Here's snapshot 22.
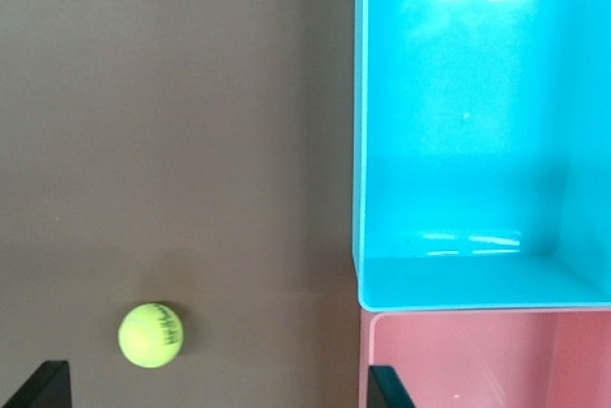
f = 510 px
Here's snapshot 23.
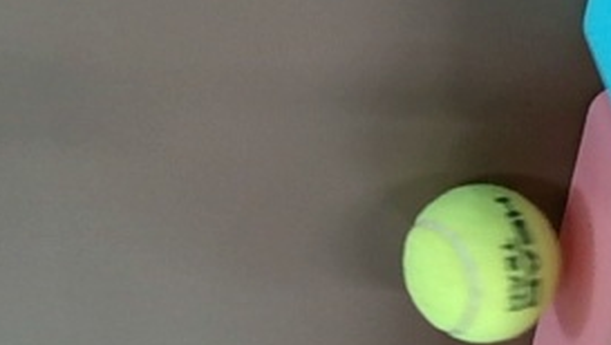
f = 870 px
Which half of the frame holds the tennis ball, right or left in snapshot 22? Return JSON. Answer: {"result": "left"}
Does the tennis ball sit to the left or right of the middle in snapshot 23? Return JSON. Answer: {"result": "right"}
